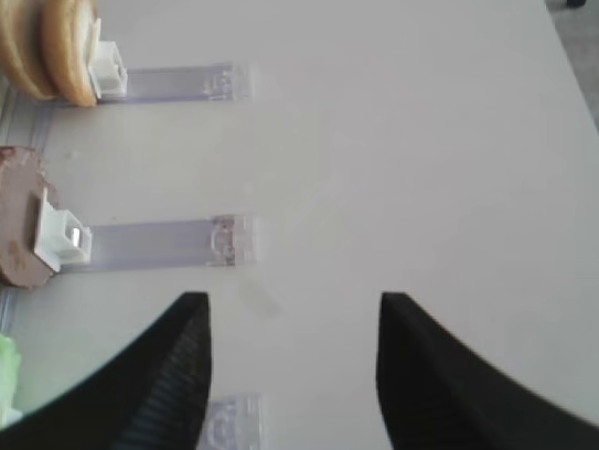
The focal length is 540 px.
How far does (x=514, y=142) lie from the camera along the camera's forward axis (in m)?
0.427

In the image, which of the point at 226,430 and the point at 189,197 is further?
the point at 189,197

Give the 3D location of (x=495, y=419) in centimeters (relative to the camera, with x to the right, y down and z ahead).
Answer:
(2.5, 2.5, 7.0)

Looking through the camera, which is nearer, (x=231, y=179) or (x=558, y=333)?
(x=558, y=333)

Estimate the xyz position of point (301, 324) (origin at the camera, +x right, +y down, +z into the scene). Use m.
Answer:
(0.001, 0.067, 0.361)

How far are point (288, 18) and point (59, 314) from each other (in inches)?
12.54

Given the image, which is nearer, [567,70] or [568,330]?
[568,330]

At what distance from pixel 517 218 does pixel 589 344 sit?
9.6 centimetres

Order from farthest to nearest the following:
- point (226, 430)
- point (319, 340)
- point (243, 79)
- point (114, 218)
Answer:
point (243, 79), point (114, 218), point (319, 340), point (226, 430)

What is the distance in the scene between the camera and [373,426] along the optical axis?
334mm

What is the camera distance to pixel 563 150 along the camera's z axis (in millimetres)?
424

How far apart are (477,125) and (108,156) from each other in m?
0.294

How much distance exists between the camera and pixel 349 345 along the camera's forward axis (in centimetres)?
35.5

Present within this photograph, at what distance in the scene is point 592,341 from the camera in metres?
0.358

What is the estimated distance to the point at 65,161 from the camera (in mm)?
418

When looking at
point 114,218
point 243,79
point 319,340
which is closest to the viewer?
point 319,340

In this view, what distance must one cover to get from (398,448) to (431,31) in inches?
17.61

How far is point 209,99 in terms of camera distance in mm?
447

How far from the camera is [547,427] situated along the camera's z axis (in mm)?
68

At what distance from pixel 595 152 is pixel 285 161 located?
241 mm

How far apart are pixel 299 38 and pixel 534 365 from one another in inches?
12.78

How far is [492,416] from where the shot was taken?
71 millimetres

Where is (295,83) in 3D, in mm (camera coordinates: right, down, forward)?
(-4, -120, 456)
